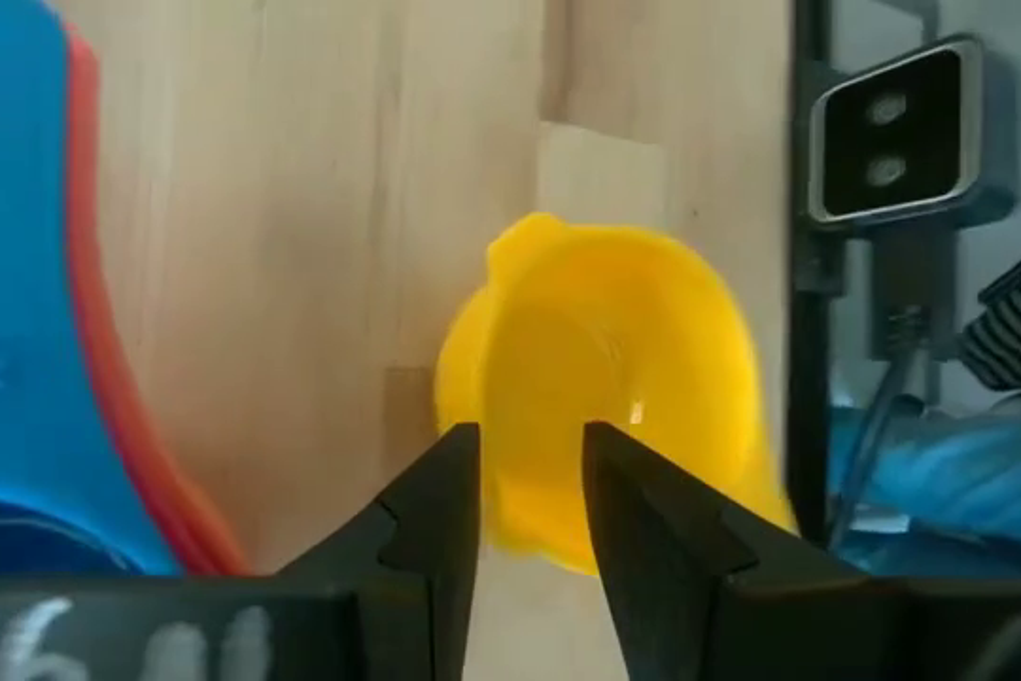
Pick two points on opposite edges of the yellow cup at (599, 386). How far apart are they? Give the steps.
Actual size ~ 7.7 cm
Edge pixels: (437, 424), (752, 351)
Apparent size = sqrt((752 - 437)**2 + (424 - 351)**2) = 323 px
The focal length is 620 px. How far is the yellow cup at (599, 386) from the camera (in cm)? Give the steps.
Distance from the camera = focal length * actual size / apparent size = 620 * 7.7 / 323 = 14.8 cm
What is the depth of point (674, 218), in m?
0.185
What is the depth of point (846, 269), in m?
0.199
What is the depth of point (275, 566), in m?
0.136
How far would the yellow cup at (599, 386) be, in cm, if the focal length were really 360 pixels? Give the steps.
Distance from the camera = focal length * actual size / apparent size = 360 * 7.7 / 323 = 8.6 cm
